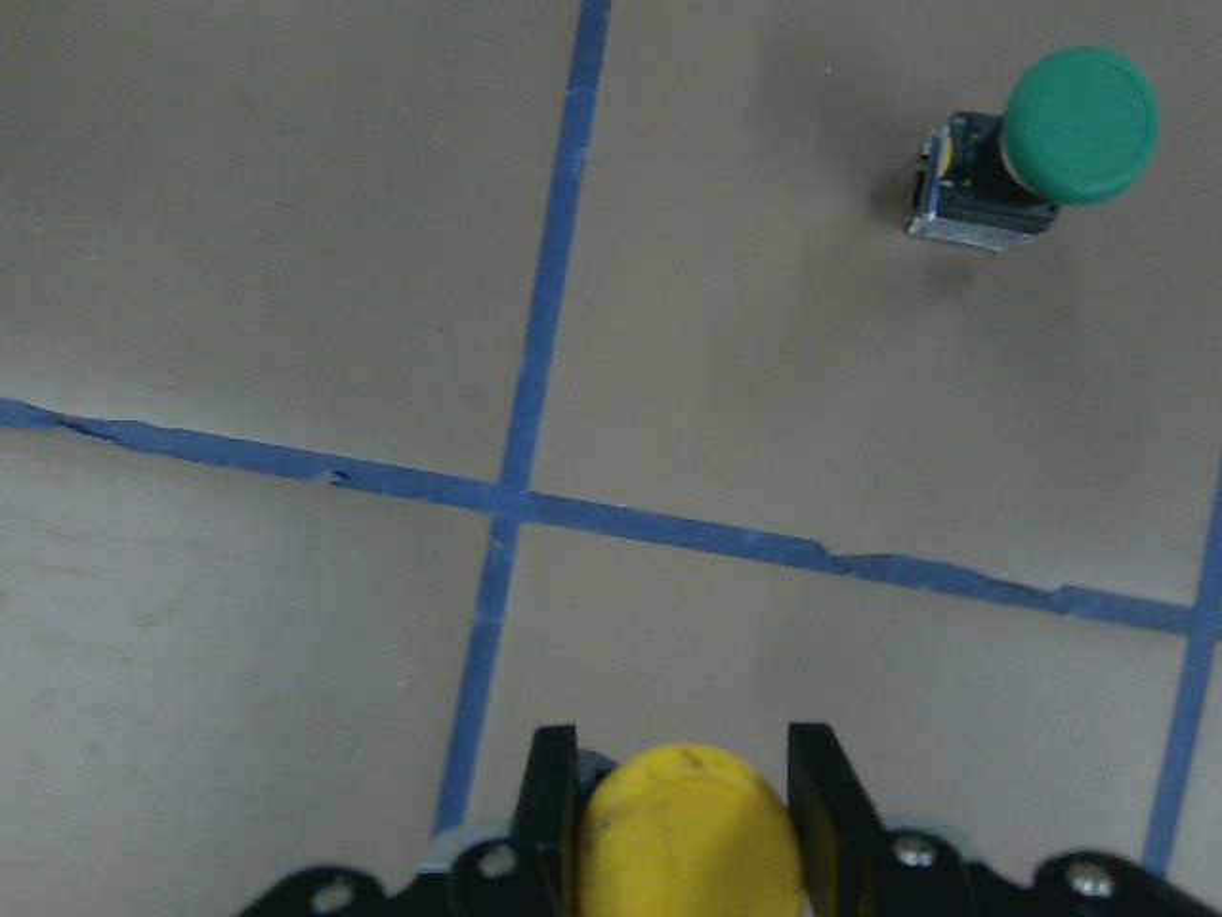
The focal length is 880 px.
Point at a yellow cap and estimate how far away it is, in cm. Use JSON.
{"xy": [690, 835], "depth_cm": 13.0}
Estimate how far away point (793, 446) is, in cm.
28.5
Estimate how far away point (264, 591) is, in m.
0.279
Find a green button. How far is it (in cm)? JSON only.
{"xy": [1079, 128], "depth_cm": 21.1}
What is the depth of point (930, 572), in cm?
28.8
